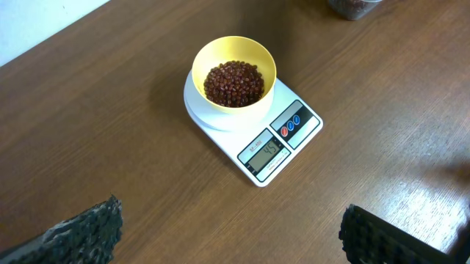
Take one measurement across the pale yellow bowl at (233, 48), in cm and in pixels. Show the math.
Real size: about 12.1 cm
Opposite edges: (192, 74), (275, 74)
Size in the image = 275 - 192 = 83 px
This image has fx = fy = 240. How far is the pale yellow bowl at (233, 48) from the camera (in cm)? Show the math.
Distance from the camera = focal length * real size / size in the image = 240 * 12.1 / 83 = 35.0 cm
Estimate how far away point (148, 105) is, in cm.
41.5
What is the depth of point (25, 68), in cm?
43.8
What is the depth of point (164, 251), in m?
0.339
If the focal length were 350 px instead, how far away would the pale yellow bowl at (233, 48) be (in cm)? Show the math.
Distance from the camera = focal length * real size / size in the image = 350 * 12.1 / 83 = 51.0 cm
